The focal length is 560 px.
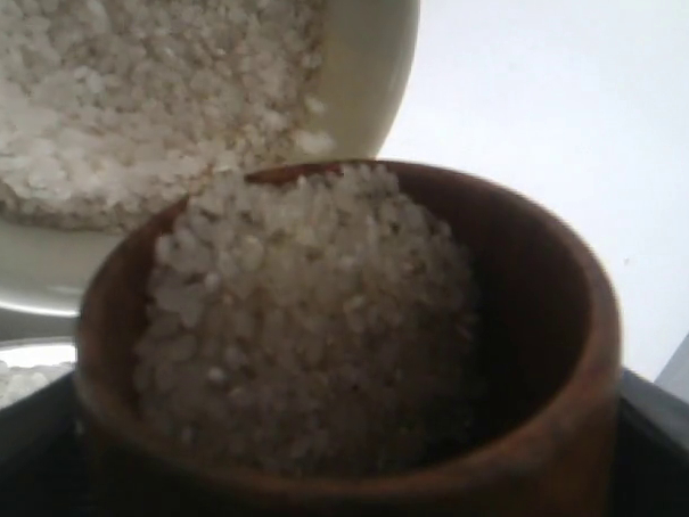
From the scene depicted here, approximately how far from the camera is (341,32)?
0.458ft

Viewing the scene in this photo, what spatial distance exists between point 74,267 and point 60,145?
2.8cm

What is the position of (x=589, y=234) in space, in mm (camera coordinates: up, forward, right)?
(13, 305, 132)

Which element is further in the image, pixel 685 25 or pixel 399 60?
pixel 685 25

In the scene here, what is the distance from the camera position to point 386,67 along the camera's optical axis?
141 millimetres

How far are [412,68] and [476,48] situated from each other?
30 millimetres

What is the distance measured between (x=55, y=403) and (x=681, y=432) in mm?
87

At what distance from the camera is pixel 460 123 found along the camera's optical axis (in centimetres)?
22.7

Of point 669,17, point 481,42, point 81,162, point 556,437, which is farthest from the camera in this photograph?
point 669,17

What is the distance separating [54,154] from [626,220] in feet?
0.968

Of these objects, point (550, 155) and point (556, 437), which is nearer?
point (556, 437)

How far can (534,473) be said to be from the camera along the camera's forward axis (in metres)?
0.062

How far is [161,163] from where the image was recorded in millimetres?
134

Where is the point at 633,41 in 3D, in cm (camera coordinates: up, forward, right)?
(9.8, 25.3, 13.1)

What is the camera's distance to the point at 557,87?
0.243 m

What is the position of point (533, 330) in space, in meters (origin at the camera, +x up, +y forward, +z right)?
(-0.013, 0.101, 0.033)

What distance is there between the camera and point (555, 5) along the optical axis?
222 mm

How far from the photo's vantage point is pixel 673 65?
0.901ft

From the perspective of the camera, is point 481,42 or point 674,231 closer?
point 481,42

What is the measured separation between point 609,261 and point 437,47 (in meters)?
0.189

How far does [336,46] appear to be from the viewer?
141 millimetres

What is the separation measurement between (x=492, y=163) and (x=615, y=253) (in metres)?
0.127

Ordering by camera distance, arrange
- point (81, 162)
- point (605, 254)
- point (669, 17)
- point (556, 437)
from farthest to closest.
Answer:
point (605, 254) → point (669, 17) → point (81, 162) → point (556, 437)
